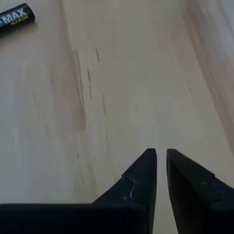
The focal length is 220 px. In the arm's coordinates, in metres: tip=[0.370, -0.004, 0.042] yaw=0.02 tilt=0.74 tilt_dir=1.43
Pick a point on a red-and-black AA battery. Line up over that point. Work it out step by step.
Red-and-black AA battery: pixel (0, 25)
Going straight down, the gripper lands at: (143, 172)
Error right in the image ≈ -0.115 m
Error up in the image ≈ 0.107 m
Image right, in the arm's axes = (cos(yaw), sin(yaw)) = (cos(0.02), sin(0.02)) = (1.000, 0.020)
Image up, in the arm's axes = (-sin(yaw), cos(yaw)) = (-0.020, 1.000)
Move = error right × image right + error up × image up = -0.115 × (1.000, 0.020) + 0.107 × (-0.020, 1.000) = (-0.117, 0.105) m
New position = tip + move = (0.370, -0.004) + (-0.117, 0.105) = (0.253, 0.101) m
Length of the move = √((-0.117)² + 0.105²) = 0.157 m
Lined up already (within 0.02 m)? 0.157 ≥ 0.02, so no
